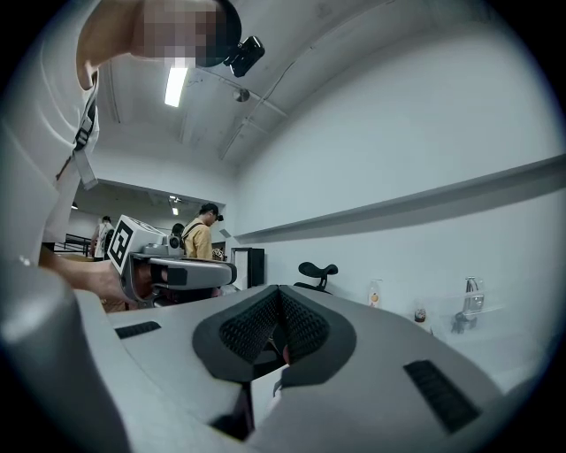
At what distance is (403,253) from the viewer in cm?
64.7

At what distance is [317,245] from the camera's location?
1186 millimetres

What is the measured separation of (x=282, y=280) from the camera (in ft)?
4.842

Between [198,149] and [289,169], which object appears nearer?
[289,169]

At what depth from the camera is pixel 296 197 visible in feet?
4.152

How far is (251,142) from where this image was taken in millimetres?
2178

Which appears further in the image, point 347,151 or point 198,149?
point 198,149

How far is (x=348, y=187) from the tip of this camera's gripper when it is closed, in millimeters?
954

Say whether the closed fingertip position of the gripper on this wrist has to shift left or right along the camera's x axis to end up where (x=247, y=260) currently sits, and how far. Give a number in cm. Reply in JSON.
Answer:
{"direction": "left", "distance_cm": 30.6}

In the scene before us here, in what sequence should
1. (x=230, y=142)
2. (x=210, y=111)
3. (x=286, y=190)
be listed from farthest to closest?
(x=230, y=142) → (x=210, y=111) → (x=286, y=190)

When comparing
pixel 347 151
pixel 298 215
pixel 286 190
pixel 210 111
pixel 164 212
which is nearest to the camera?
pixel 347 151

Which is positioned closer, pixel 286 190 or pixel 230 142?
pixel 286 190

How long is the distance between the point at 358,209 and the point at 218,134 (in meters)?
2.669

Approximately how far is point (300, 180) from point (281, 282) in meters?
1.151

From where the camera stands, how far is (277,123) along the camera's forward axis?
1766mm

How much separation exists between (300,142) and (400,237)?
130.2 centimetres

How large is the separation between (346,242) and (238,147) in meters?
2.450

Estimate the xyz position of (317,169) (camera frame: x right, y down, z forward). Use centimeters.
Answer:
(32.9, -46.8, 110.4)

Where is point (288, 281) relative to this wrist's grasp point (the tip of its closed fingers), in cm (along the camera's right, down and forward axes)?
(9.8, 59.9, 128.8)

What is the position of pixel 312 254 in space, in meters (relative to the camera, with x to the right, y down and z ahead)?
(0.301, 0.298, 1.210)

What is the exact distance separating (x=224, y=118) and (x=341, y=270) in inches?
105.42

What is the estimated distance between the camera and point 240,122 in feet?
6.054

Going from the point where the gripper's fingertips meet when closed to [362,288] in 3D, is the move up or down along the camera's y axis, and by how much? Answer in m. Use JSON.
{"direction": "down", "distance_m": 0.424}

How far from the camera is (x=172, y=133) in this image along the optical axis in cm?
191.1

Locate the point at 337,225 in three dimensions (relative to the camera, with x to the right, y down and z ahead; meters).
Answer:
(0.472, 0.021, 1.054)

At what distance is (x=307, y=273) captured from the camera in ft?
3.070

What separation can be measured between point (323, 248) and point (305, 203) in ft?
1.412
